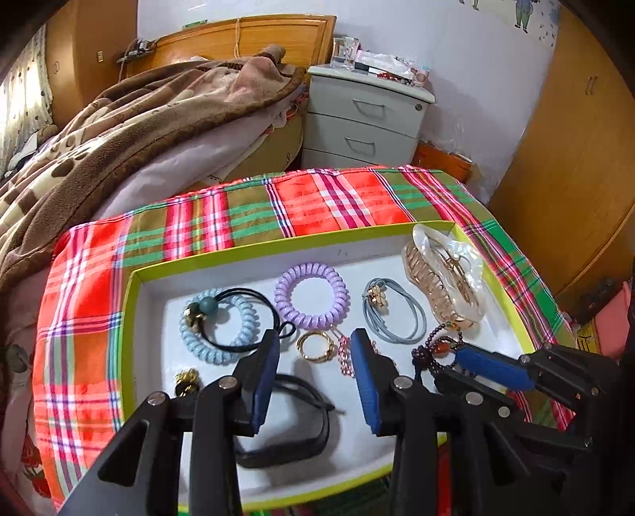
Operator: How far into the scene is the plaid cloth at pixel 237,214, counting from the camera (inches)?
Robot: 8.5 inches
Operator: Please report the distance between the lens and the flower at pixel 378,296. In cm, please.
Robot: 16.6 centimetres
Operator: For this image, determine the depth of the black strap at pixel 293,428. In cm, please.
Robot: 12.0 centimetres
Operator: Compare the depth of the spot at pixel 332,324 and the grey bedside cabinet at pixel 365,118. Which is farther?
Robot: The grey bedside cabinet at pixel 365,118
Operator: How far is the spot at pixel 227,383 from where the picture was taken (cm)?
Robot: 7.5 centimetres
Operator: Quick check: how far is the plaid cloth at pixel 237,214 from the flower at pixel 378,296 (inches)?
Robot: 5.7 inches
